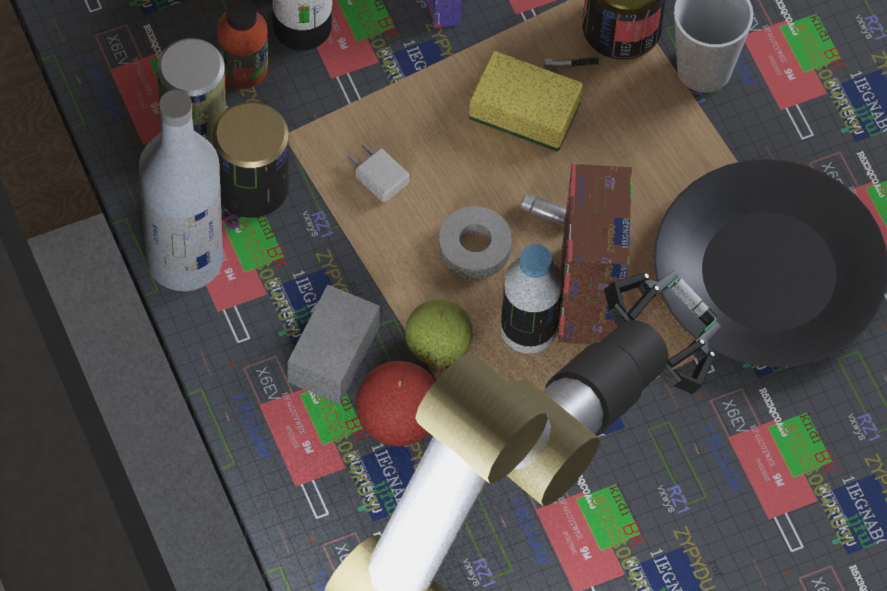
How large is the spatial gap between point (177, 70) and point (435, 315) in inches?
13.80

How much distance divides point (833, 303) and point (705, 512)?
0.261 m

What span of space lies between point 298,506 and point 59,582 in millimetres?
301

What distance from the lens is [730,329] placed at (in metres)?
4.037

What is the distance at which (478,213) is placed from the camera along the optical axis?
160.48 inches

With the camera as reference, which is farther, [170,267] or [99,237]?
[99,237]

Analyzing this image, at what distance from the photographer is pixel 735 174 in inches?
161.56

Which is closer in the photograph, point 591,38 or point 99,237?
point 591,38

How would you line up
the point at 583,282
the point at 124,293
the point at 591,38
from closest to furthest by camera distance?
the point at 583,282
the point at 591,38
the point at 124,293

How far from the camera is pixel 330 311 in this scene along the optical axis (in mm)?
3990

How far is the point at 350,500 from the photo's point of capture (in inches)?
155.47

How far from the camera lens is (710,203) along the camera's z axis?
4.096 metres

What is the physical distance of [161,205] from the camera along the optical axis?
390.1 centimetres

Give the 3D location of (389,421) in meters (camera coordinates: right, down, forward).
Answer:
(-0.051, 0.120, 3.920)

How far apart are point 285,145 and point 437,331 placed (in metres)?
0.236

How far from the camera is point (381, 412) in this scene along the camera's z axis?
3.921 meters

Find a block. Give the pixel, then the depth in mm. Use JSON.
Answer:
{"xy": [334, 343], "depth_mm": 3974}

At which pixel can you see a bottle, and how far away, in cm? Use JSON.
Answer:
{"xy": [243, 44], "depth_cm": 408.8}

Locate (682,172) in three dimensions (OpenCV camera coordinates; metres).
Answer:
(0.239, -0.124, 4.127)
